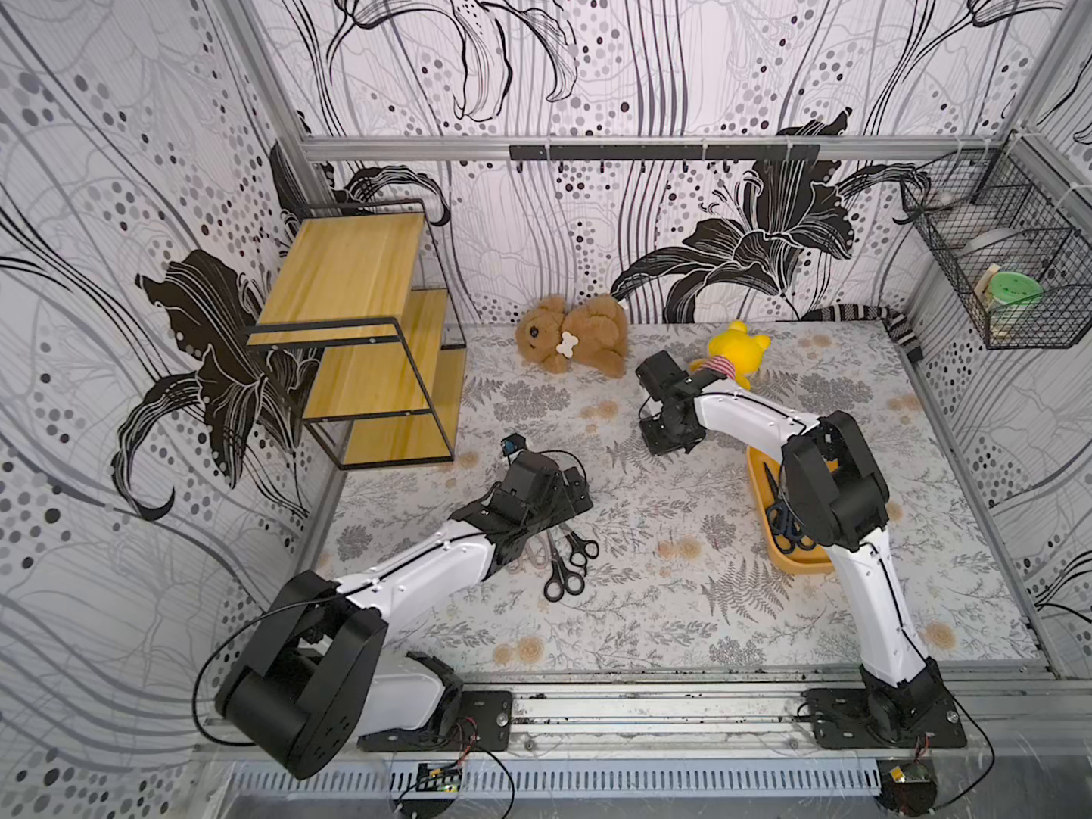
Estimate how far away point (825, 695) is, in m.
0.764
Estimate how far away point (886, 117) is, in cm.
92.3
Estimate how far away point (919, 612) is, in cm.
83.8
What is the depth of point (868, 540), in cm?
61.3
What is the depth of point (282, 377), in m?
0.921
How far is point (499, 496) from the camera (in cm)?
69.6
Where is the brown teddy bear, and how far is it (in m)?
(593, 337), 1.080 m
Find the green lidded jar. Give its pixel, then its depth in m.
(1008, 287), 0.812 m
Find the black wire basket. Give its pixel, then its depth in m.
(1034, 266), 0.828 m
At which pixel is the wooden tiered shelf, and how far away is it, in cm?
(368, 289), 80.8 cm
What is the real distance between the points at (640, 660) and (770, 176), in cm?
83.9
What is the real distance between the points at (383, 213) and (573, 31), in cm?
48.0
